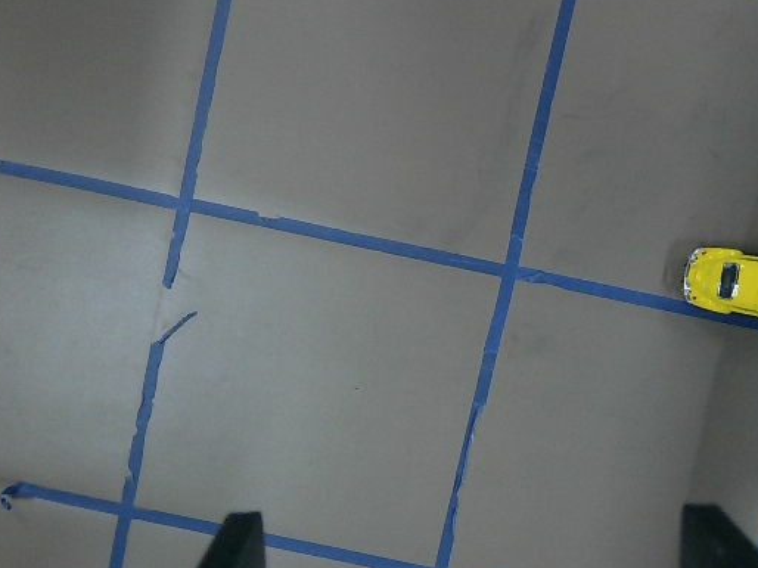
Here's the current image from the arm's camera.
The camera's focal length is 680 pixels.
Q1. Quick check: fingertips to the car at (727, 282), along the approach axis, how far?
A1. About 0.323 meters.

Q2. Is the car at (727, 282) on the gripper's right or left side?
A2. I'm going with right.

